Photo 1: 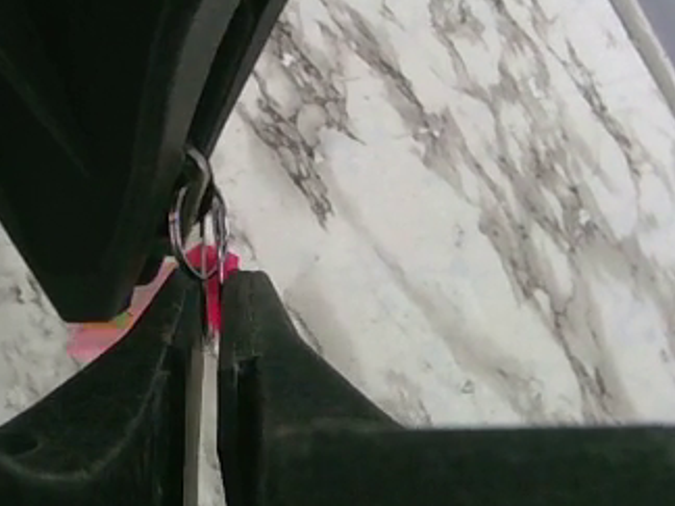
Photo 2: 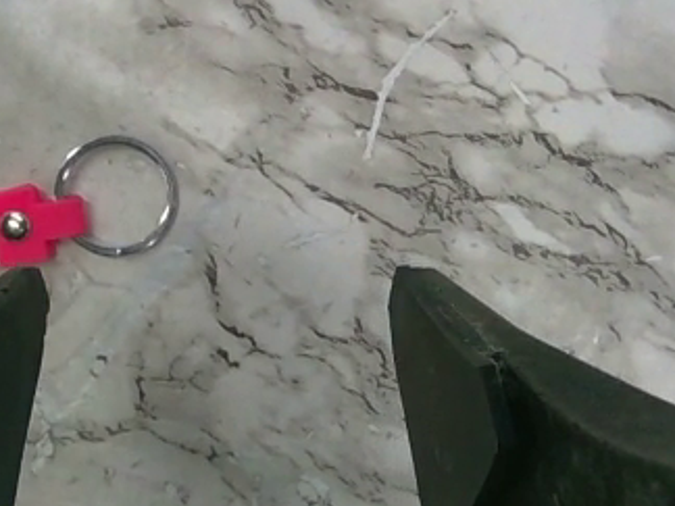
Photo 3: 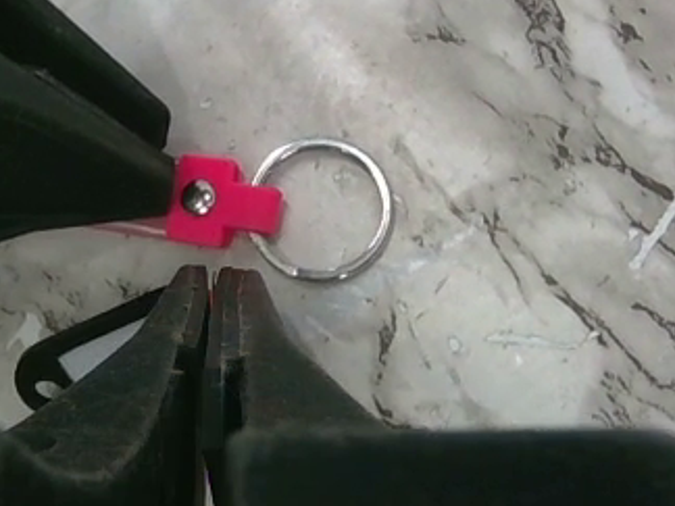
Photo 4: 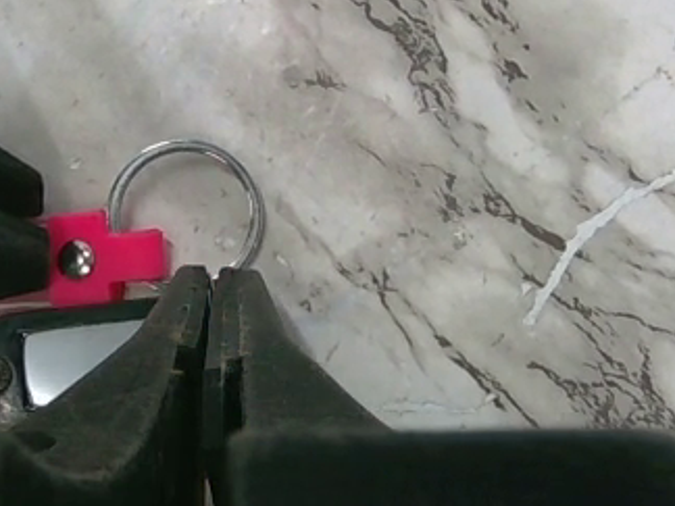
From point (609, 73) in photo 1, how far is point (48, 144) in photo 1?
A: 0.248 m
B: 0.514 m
B
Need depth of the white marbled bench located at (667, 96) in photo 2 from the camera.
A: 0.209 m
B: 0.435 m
A
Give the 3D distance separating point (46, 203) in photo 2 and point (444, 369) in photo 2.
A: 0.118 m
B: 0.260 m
A
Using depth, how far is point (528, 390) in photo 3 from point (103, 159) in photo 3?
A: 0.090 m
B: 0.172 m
A
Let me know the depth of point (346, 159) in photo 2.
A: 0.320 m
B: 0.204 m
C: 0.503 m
B
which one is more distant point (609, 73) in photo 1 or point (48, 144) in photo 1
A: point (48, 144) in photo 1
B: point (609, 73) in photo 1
B
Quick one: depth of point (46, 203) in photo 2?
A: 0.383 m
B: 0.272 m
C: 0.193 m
C
